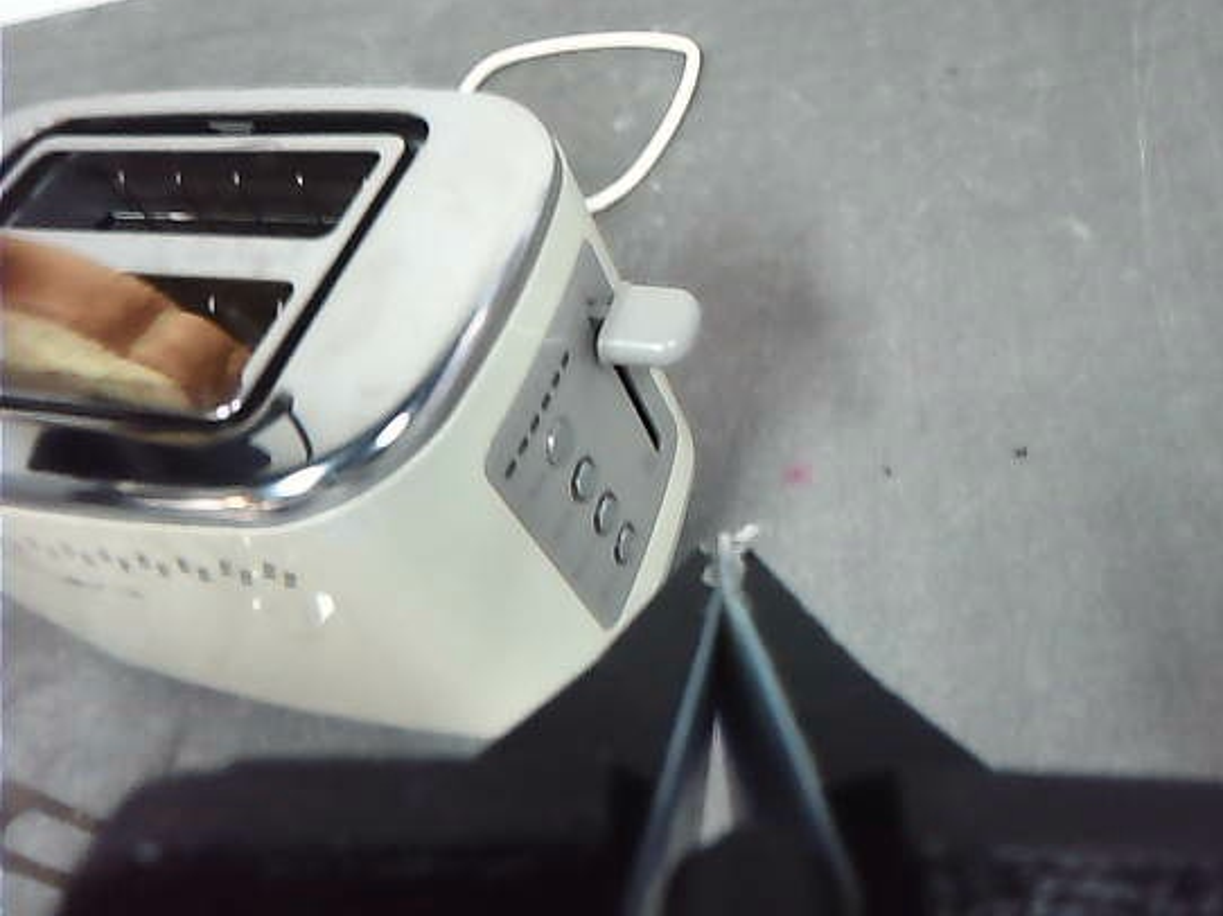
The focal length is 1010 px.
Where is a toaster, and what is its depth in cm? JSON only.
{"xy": [423, 504], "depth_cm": 25.0}
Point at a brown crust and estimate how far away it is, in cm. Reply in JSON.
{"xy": [102, 305], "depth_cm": 25.7}
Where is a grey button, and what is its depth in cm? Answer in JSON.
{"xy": [623, 549], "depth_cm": 33.6}
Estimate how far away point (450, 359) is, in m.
0.250
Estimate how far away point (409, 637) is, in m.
0.283
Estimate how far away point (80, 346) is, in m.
0.256
